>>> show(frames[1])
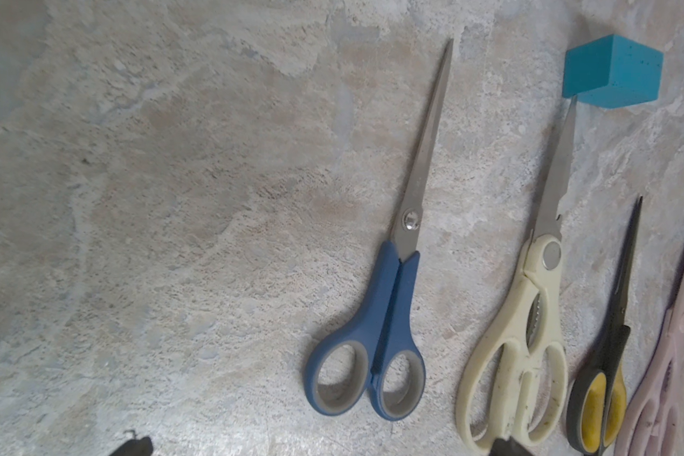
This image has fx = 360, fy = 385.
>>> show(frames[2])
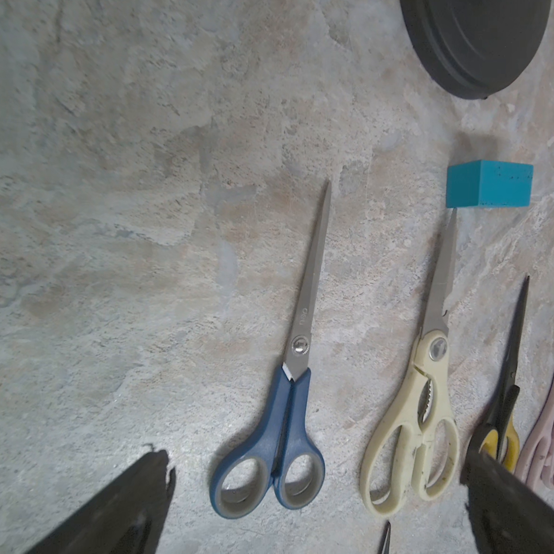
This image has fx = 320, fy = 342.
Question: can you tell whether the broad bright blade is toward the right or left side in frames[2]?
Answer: Right.

